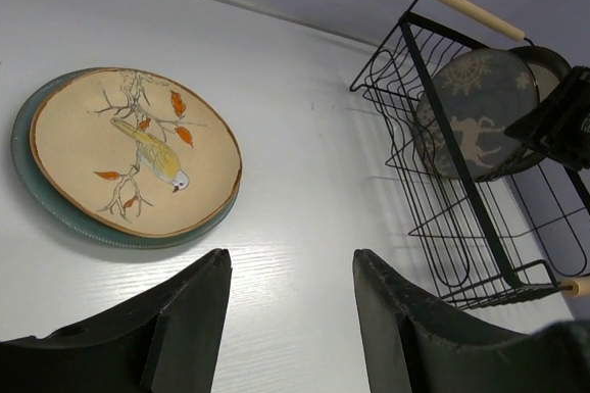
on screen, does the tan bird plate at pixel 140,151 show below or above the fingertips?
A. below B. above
B

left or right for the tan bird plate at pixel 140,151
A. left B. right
A

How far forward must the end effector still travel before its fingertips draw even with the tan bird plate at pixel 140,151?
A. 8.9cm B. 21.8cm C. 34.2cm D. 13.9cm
B

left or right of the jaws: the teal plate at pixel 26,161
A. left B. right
A

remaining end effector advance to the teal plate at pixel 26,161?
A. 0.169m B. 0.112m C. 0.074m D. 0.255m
A

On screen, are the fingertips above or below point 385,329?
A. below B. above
B

